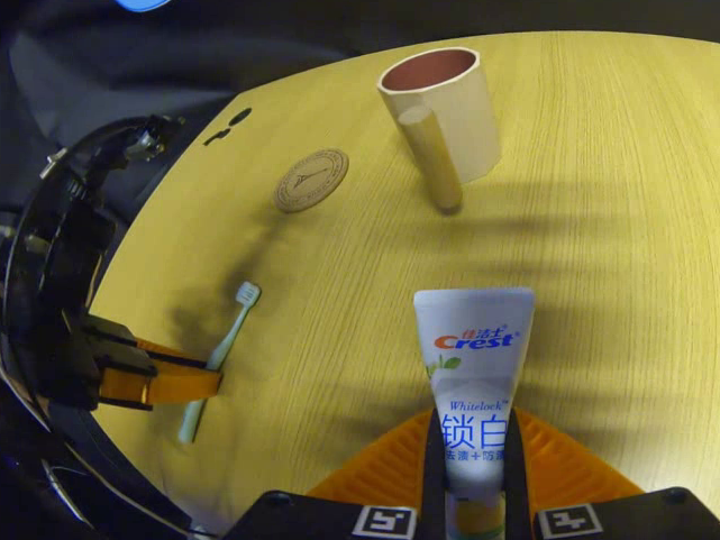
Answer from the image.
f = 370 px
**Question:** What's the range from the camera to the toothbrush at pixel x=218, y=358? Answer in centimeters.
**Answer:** 30.9cm

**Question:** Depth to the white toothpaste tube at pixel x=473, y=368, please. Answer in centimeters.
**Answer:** 13.2cm

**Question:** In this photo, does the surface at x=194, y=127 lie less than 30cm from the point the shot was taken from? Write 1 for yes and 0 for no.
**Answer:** 0

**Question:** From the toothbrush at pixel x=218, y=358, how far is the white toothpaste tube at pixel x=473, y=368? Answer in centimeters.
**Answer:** 25.5cm

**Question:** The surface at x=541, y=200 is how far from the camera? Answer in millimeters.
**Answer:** 234mm

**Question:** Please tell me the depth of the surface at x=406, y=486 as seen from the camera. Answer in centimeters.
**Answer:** 8.7cm

